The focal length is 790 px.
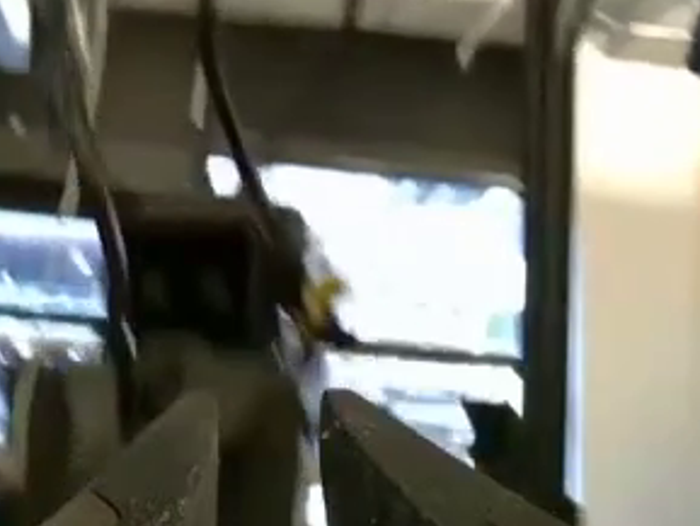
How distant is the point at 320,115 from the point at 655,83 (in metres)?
1.452

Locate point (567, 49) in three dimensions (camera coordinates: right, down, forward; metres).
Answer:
(0.170, -0.172, 0.684)

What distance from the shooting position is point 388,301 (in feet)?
11.825

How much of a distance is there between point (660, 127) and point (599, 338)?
96.3 centimetres

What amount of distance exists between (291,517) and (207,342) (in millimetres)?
63

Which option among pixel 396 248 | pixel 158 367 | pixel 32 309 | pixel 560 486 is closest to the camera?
pixel 158 367

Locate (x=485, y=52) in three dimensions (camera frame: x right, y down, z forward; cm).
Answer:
(59.4, -96.6, 381.6)

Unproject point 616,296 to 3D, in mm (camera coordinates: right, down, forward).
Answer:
(1091, 148, 3590)

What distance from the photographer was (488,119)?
148.32 inches

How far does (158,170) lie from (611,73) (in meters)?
2.013

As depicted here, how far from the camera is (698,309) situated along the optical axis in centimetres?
367.9

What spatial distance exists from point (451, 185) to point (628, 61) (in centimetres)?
91.1

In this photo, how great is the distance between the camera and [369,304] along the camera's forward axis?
11.765 feet

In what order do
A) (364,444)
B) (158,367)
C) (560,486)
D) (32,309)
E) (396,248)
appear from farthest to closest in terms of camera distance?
(396,248)
(32,309)
(560,486)
(158,367)
(364,444)

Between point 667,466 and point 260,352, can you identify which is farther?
point 667,466

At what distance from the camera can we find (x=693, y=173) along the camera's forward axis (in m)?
3.743

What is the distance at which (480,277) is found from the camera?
3708 millimetres

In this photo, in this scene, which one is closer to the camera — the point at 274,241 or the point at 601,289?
the point at 274,241

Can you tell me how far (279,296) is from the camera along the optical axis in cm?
23.5

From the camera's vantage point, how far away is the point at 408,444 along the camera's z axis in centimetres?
8.9

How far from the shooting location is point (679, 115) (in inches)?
147.80

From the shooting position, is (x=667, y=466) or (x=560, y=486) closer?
(x=560, y=486)

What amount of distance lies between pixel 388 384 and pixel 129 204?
3.365 m
